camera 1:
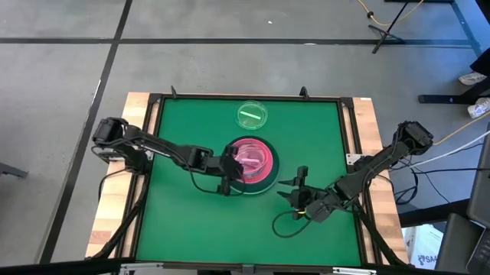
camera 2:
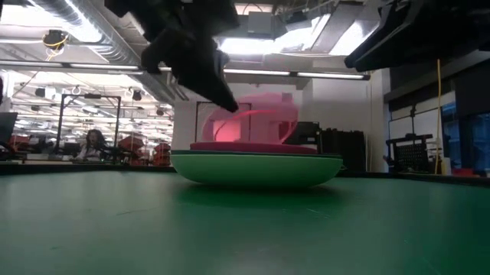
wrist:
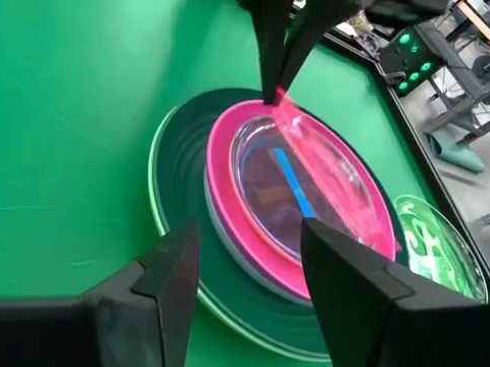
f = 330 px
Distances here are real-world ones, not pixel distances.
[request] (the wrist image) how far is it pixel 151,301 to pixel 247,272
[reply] 17.3 cm
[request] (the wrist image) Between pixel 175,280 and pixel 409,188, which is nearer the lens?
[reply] Pixel 175,280
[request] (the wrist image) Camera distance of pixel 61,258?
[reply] 20.1 cm
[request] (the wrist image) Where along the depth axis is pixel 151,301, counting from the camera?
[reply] 5.6 cm
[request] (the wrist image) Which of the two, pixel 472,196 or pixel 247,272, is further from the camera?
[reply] Pixel 472,196
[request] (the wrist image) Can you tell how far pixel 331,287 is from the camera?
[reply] 8.5 cm
